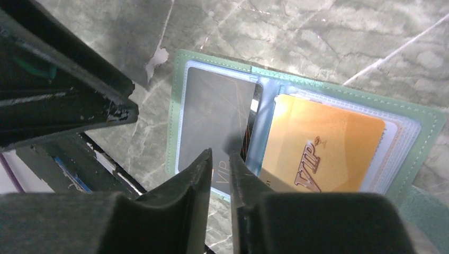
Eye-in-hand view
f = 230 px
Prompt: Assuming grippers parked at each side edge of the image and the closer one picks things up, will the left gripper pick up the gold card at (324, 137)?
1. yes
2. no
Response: 2. no

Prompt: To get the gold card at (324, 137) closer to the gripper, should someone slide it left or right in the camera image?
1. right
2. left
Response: 2. left

